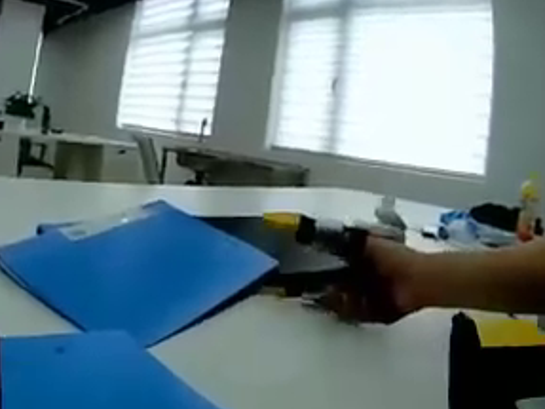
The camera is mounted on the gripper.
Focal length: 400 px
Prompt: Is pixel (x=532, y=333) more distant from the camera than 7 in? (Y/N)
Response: N

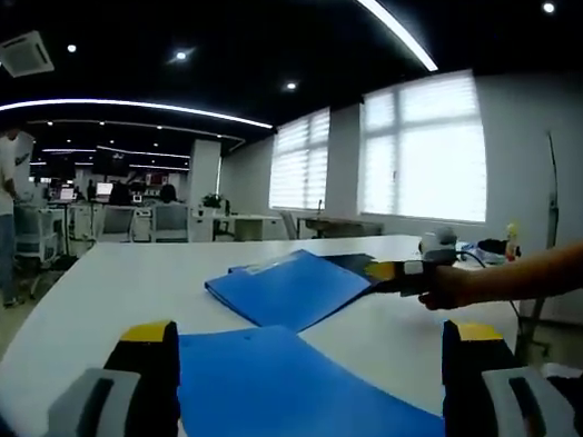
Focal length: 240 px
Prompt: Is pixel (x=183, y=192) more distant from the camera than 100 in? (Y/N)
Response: Y

